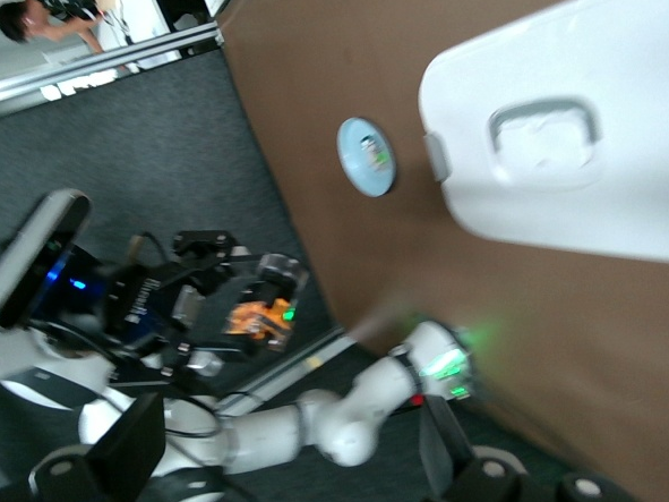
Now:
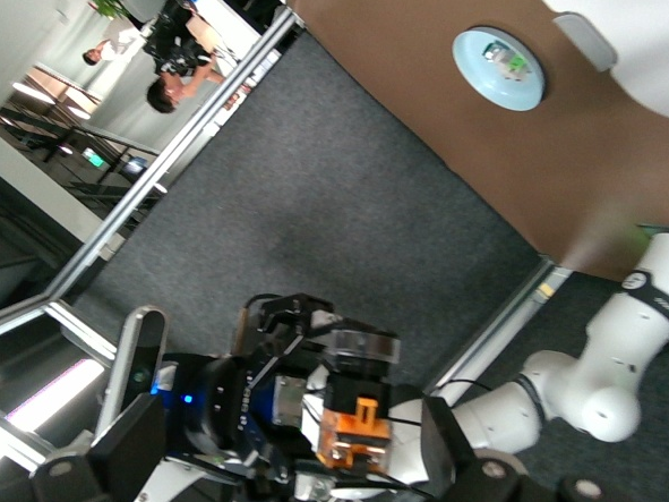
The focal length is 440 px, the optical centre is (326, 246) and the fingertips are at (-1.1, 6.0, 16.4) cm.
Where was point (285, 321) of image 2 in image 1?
[196, 250]
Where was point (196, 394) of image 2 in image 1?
[91, 283]
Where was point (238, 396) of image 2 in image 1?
[132, 295]
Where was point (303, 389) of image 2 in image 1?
[201, 303]
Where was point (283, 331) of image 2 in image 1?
[193, 257]
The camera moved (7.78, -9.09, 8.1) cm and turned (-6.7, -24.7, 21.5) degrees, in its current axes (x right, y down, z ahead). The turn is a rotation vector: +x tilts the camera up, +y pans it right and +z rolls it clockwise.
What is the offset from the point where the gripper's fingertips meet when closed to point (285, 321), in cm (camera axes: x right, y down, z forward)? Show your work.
Same point in image 1: (196, 250)
Lens distortion: small
Corrected for the turn = (196, 250) rotated by (6.7, 24.7, -21.5) degrees = (386, 210)
Shift in y = 210 - 321 = -111 px
Pixels from centre = 210 - 246 = -36 px
Depth = (focal length × move down - pixels from centre × move ahead) / shift = (440 × (-9.09) - (-36) × 8.1) / (-111) = (-3999.6 - (-291.6)) / (-111) = -3708 / (-111) = 33.4 cm
Right of the camera = (x - centre x) × depth / focal length = (285 - 326) × 33.4 / 440 = -3.1 cm
Down from the camera = (y - centre y) × depth / focal length = (321 - 246) × 33.4 / 440 = 5.7 cm
From the fingertips = (right, down, depth) - fingertips = (-3.1, 5.7, 33.4) - (-1.1, 6.0, 16.4) = (-2.0, -0.3, 17.0) cm
Is that point where the fingertips would close? no
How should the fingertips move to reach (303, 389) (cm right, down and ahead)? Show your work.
Same point in image 1: (201, 303)
Lens distortion: small
Corrected for the turn = (201, 303) rotated by (6.7, 24.7, -21.5) degrees = (410, 256)
Shift in y = 256 - 389 = -133 px
Pixels from centre = 256 - 246 = 10 px
Depth = (focal length × move down - pixels from centre × move ahead) / shift = (440 × (-9.09) - 10 × 8.1) / (-133) = (-3999.6 - 81) / (-133) = -4080.6 / (-133) = 30.7 cm
Right of the camera = (x - centre x) × depth / focal length = (303 - 326) × 30.7 / 440 = -1.6 cm
Down from the camera = (y - centre y) × depth / focal length = (389 - 246) × 30.7 / 440 = 10.0 cm
From the fingertips = (right, down, depth) - fingertips = (-1.6, 10.0, 30.7) - (-1.1, 6.0, 16.4) = (-0.5, 4.0, 14.3) cm
Is that point where the fingertips would close? no
